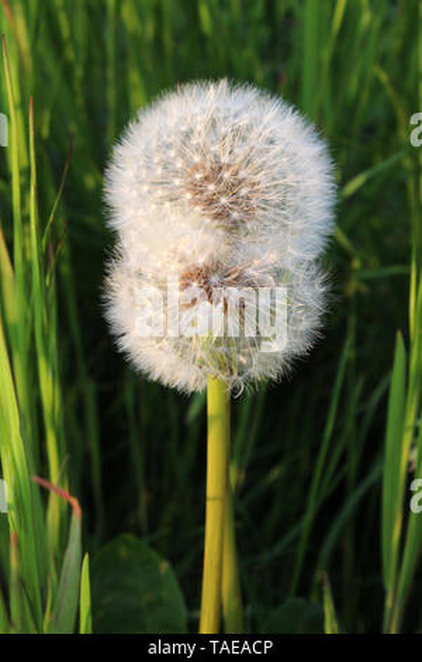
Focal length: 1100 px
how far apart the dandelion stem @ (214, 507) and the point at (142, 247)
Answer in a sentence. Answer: Between the dandelion stem @ (214, 507) and the point at (142, 247), the distance is 0.059 meters.
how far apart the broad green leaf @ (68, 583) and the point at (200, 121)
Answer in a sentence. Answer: Between the broad green leaf @ (68, 583) and the point at (200, 121), the distance is 0.106 meters.
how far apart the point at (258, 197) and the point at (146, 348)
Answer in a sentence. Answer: Between the point at (258, 197) and the point at (146, 348), the distance is 0.042 meters.
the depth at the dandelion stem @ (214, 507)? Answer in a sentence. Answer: The dandelion stem @ (214, 507) is at a depth of 0.240 meters.
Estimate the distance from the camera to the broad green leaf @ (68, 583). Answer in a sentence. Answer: The broad green leaf @ (68, 583) is at a depth of 0.235 meters.
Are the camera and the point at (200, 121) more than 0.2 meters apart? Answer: yep
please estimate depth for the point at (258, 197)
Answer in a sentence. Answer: In camera coordinates, the point at (258, 197) has a depth of 0.236 meters.
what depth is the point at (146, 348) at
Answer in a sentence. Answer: From the viewpoint of this photo, the point at (146, 348) is 0.247 meters away.
